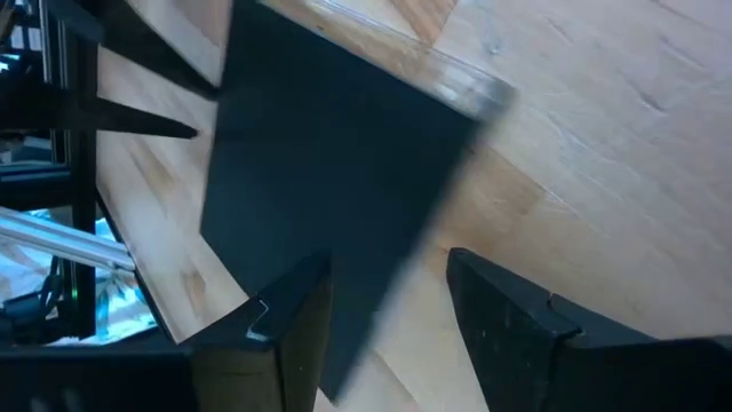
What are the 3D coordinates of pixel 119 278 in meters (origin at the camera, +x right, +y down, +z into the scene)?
(-0.232, 0.067, 0.347)

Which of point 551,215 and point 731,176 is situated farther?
point 551,215

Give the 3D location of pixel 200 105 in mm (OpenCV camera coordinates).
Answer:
(-87, -54, 195)

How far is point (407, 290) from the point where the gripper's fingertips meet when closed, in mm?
17

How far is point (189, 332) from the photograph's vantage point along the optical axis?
0.267m

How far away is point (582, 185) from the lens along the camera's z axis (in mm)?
85

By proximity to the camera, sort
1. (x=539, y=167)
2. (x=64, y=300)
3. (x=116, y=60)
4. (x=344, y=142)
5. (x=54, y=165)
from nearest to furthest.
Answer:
(x=539, y=167) < (x=344, y=142) < (x=116, y=60) < (x=54, y=165) < (x=64, y=300)

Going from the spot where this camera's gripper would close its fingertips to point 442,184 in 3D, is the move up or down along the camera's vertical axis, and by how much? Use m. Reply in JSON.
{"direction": "up", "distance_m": 0.025}

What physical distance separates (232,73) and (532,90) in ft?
0.441

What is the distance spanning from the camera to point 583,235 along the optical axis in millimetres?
86

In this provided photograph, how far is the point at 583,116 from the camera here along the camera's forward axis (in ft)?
0.269

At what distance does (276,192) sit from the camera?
164 mm

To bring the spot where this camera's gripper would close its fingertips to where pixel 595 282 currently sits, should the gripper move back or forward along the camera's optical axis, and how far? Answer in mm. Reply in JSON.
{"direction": "back", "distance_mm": 23}

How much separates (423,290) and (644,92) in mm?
77

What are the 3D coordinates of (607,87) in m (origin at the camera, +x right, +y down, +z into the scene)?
(0.052, -0.025, 0.078)

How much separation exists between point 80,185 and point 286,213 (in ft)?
1.011

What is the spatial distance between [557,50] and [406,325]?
0.092 m

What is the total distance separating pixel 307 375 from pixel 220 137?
0.147 m

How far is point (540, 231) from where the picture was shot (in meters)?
0.093

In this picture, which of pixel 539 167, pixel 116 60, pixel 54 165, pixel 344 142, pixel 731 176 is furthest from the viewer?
pixel 54 165

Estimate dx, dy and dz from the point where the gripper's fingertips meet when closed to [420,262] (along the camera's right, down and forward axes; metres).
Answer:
(0.007, -0.001, 0.009)

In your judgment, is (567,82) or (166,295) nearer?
(567,82)

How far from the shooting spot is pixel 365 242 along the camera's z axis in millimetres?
132

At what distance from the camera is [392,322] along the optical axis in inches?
5.15

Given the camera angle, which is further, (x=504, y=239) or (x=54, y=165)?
(x=54, y=165)

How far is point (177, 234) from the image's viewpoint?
0.247m

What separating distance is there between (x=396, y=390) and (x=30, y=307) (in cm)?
51.9
